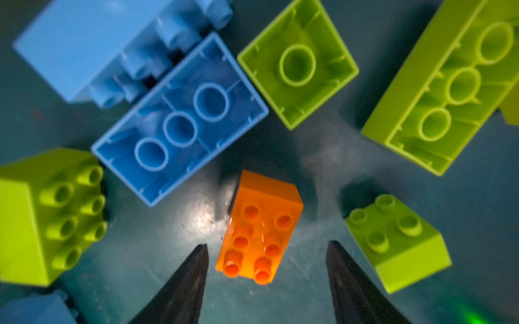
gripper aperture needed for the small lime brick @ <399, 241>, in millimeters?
31 millimeters
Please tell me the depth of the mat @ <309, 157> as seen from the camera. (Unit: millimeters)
101 millimeters
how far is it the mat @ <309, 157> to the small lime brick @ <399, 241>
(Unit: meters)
0.054 meters
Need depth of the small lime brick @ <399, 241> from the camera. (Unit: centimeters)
8.5 centimeters
